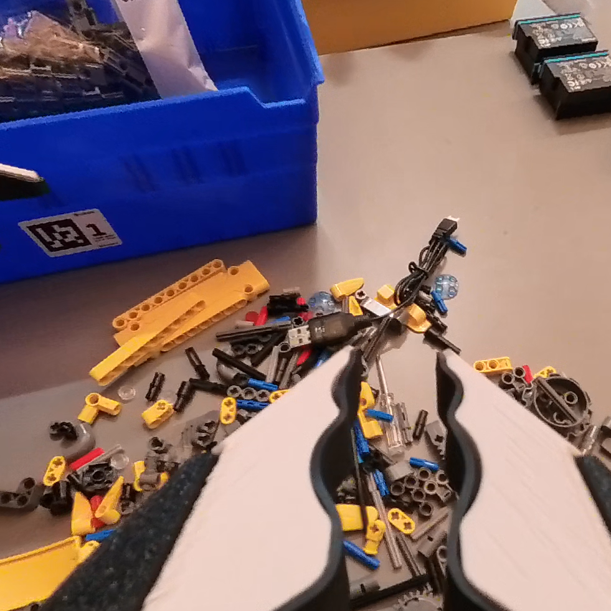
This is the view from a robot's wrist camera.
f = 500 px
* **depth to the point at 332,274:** 33 cm
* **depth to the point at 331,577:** 7 cm
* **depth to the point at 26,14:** 39 cm
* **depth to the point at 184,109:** 26 cm
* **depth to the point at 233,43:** 46 cm
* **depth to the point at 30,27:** 39 cm
